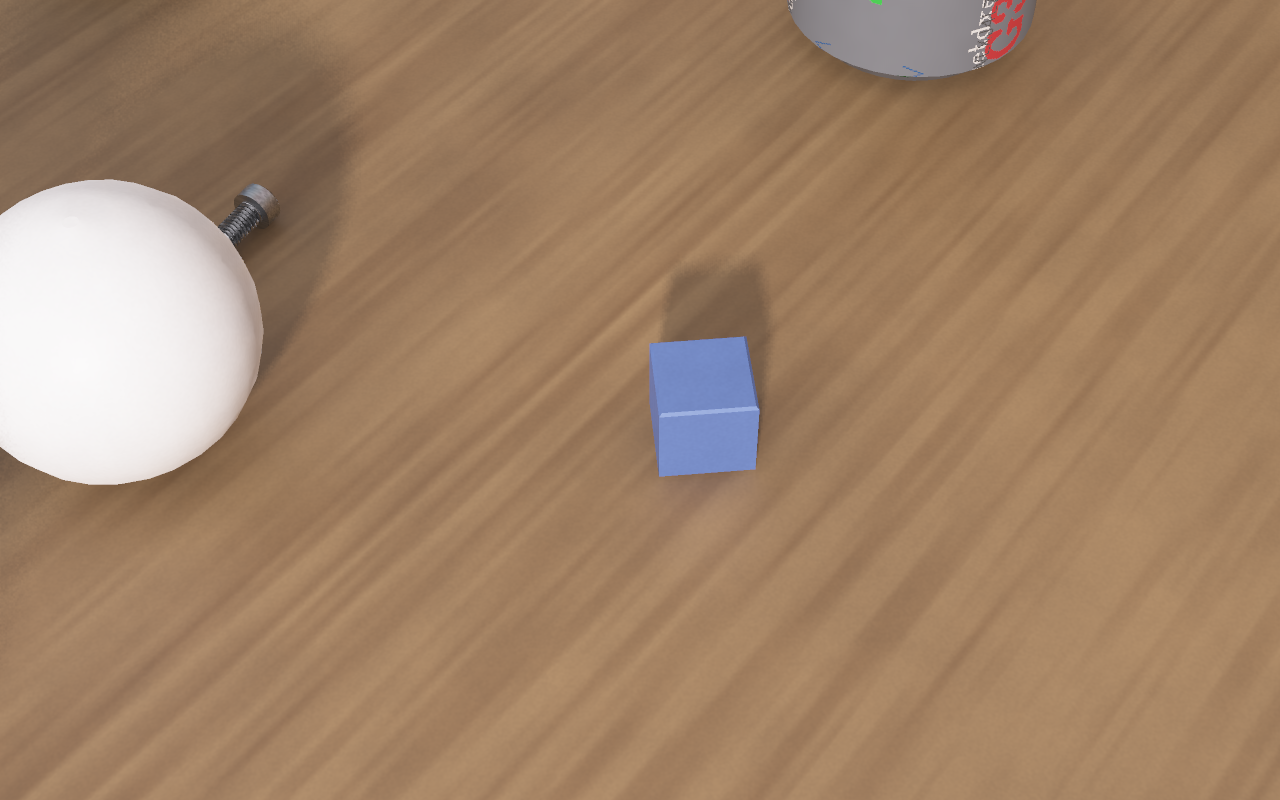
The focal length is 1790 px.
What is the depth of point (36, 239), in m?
0.31
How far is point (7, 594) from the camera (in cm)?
33.0
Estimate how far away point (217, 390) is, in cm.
32.3
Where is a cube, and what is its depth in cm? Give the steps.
Pixel: (703, 406)
Edge pixels: (699, 340), (709, 472)
Span in pixels = sqrt((709 - 699)^2 + (472 - 340)^2) = 132 px
Physical span: about 2.5 cm
Distance from the camera = focal length * physical span / span in pixels = 1790 * 2.5 / 132 = 33.9 cm
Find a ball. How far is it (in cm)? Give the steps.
Pixel: (120, 332)
Edge pixels: (132, 183), (132, 481)
Span in pixels = 481 - 183 = 298 px
Physical span: about 5.4 cm
Distance from the camera = focal length * physical span / span in pixels = 1790 * 5.4 / 298 = 32.4 cm
